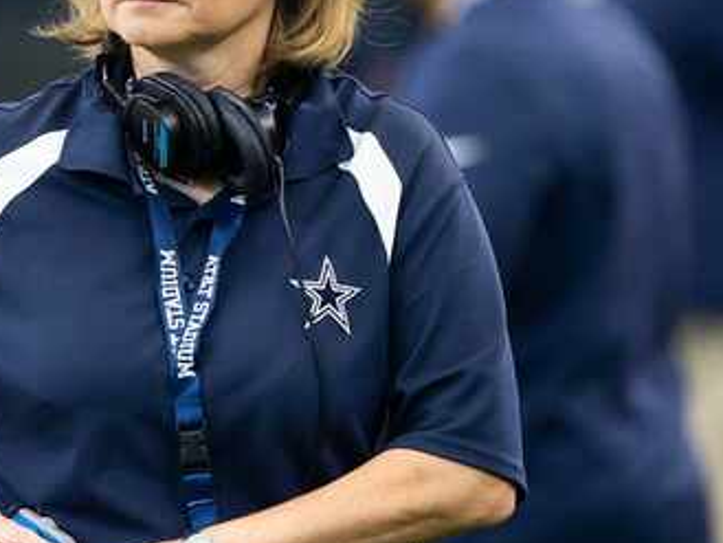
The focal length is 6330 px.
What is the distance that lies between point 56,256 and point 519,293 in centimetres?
294

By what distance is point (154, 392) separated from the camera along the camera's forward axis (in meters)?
6.19

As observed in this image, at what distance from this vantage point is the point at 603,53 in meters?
9.32

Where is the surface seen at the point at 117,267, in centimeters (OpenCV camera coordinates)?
(-24, 0, 626)

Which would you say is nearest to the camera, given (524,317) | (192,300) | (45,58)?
(192,300)

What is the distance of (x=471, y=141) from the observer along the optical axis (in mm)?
9073

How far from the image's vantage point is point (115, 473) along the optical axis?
6.25m

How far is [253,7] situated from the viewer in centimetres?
644

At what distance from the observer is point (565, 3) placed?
9.50m

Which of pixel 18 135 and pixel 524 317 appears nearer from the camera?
pixel 18 135

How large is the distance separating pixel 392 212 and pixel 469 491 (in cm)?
30

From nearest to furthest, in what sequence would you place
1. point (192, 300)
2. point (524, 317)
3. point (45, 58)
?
1. point (192, 300)
2. point (524, 317)
3. point (45, 58)

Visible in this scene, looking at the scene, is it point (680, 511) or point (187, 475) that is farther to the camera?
point (680, 511)

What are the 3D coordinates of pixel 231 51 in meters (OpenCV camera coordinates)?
(-0.13, -0.22, 6.47)

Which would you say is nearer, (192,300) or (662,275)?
(192,300)

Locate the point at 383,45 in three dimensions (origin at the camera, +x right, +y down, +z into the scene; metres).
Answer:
(0.03, -0.28, 7.87)

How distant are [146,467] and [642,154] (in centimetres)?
313

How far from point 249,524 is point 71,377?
0.24m

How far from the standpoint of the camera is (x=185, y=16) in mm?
6324

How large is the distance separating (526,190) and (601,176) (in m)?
0.17

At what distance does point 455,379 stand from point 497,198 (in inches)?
106

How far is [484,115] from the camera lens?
358 inches

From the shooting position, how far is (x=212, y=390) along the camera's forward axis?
619cm
